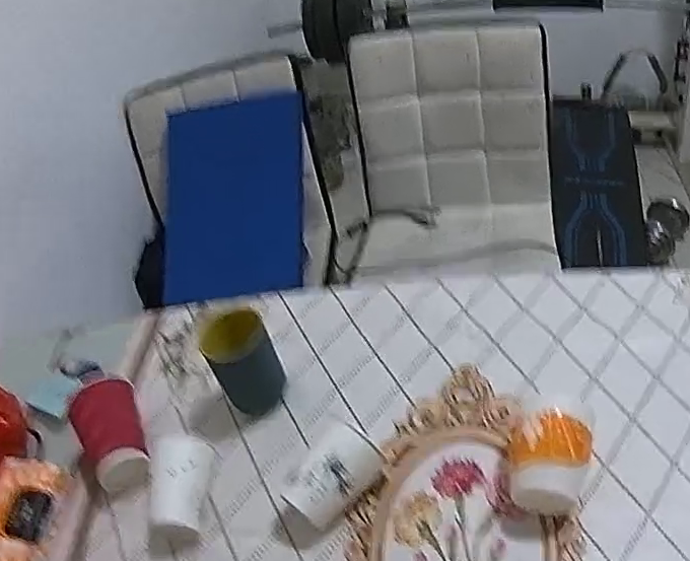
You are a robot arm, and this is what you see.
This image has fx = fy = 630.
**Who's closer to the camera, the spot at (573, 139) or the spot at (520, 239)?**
The spot at (520, 239).

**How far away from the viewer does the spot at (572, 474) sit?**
0.48 m.

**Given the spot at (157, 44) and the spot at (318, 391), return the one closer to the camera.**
The spot at (318, 391).

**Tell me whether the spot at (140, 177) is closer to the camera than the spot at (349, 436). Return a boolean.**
False

